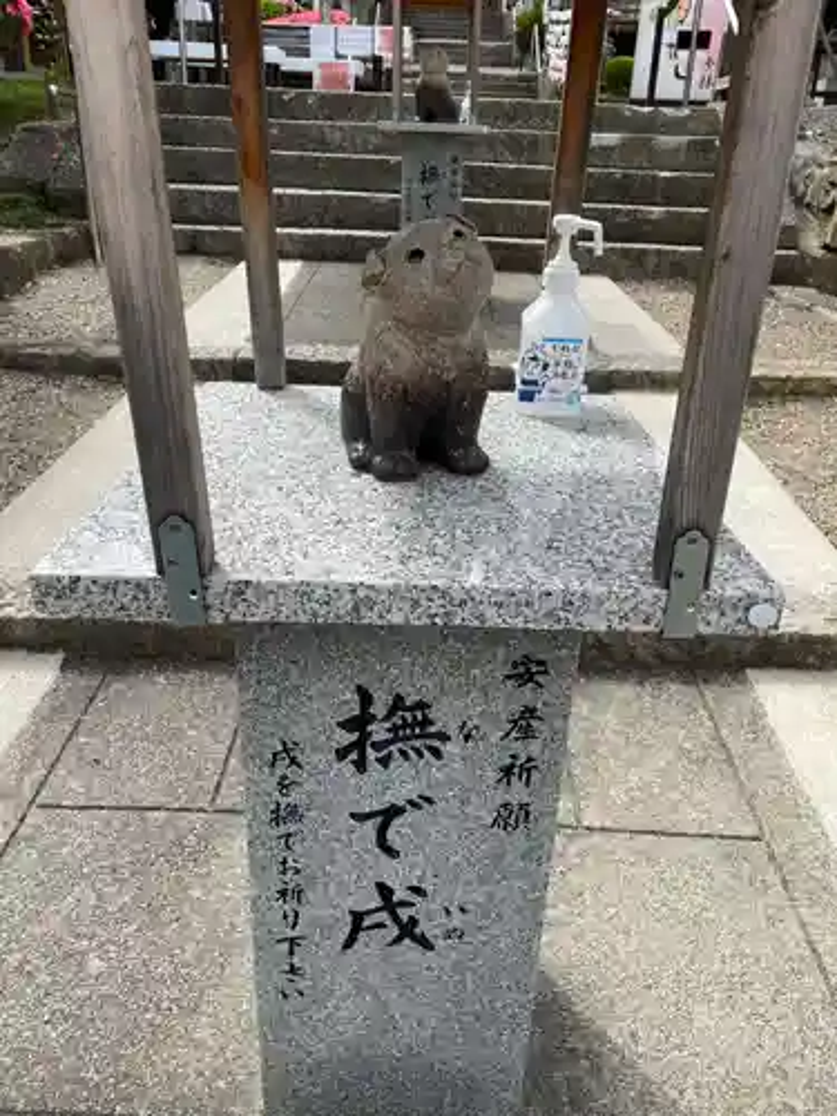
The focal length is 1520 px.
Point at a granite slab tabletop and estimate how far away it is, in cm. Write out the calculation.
Pixel: (402, 532)
Edge pixels: (74, 532), (764, 572)
Size in the image = sqrt((764 - 74)^2 + (572 - 532)^2) = 691 px
True size ≈ 60.6 cm
Depth = focal length * true size / size in the image = 1520 * 60.6 / 691 = 133.3 cm
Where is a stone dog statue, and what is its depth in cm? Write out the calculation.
Pixel: (420, 353)
Edge pixels: (402, 478), (440, 219)
Size in the image = sqrt((440 - 402)^2 + (478 - 219)^2) = 262 px
True size ≈ 23.6 cm
Depth = focal length * true size / size in the image = 1520 * 23.6 / 262 = 136.9 cm
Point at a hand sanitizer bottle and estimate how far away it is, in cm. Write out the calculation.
Pixel: (556, 331)
Edge pixels: (543, 416), (572, 215)
Size in the image = sqrt((572 - 543)^2 + (416 - 215)^2) = 203 px
True size ≈ 20.0 cm
Depth = focal length * true size / size in the image = 1520 * 20.0 / 203 = 149.8 cm
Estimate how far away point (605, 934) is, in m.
1.692
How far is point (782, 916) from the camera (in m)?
1.713
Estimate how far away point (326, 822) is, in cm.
143.0
